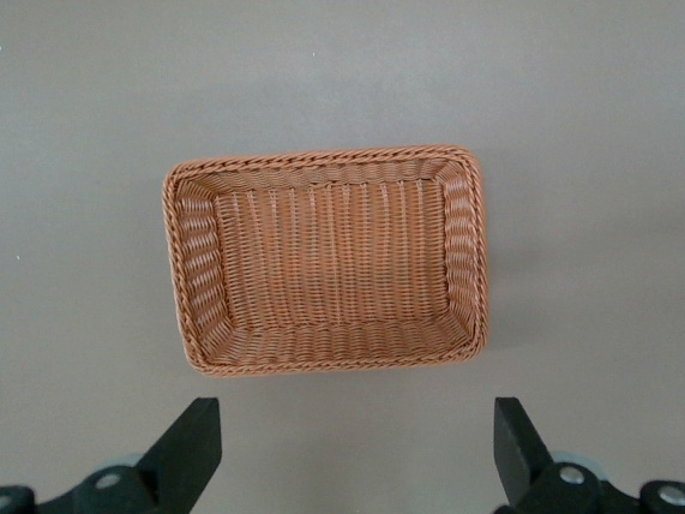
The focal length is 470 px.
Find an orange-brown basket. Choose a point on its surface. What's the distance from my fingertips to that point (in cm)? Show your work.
Where the fingertips would meet: pixel (358, 408), depth ≈ 16.4 cm
Orange-brown basket: pixel (318, 260), depth ≈ 56.1 cm
Ahead = object depth − fingertip depth = 56.1 − 16.4 = 39.7 cm
Right of the fingertips ≈ -7.3 cm
Down from the fingertips ≈ -2.9 cm
Total distance = √(ahead² + right² + down²) = √(39.7² + (-7.3)² + (-2.9)²) = 40.5 cm
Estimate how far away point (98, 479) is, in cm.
10.2
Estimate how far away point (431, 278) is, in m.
0.568
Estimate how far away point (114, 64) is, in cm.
52.7
